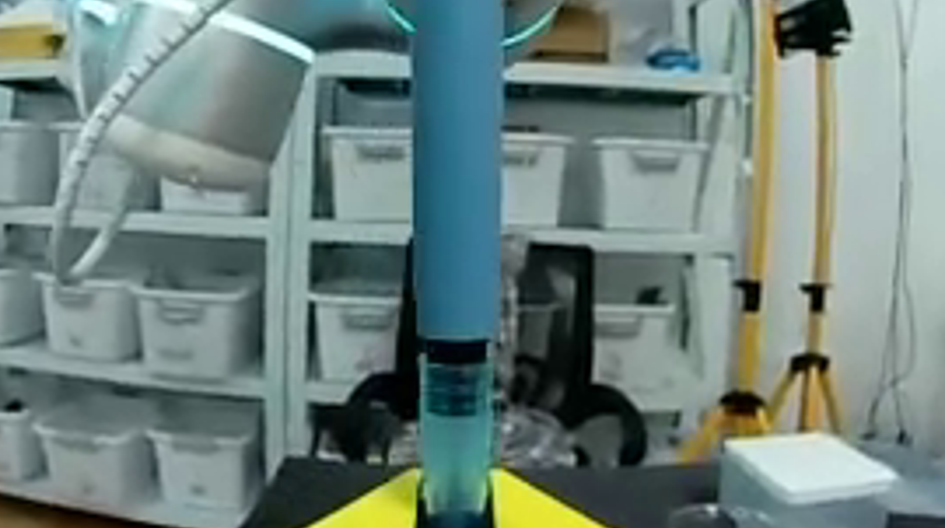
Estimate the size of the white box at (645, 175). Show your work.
True size ≈ 22.3 cm
Endpoints: (642, 227), (648, 140)
Size in the image = √((648 − 642)² + (227 − 140)²) = 87 px
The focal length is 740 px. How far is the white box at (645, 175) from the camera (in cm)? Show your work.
Distance from the camera = focal length × true size / size in the image = 740 × 22.3 / 87 = 189.7 cm
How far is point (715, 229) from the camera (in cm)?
203.3
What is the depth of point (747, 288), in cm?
171.0
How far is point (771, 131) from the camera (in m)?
1.71
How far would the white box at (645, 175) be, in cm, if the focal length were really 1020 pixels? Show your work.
Distance from the camera = focal length × true size / size in the image = 1020 × 22.3 / 87 = 261.4 cm
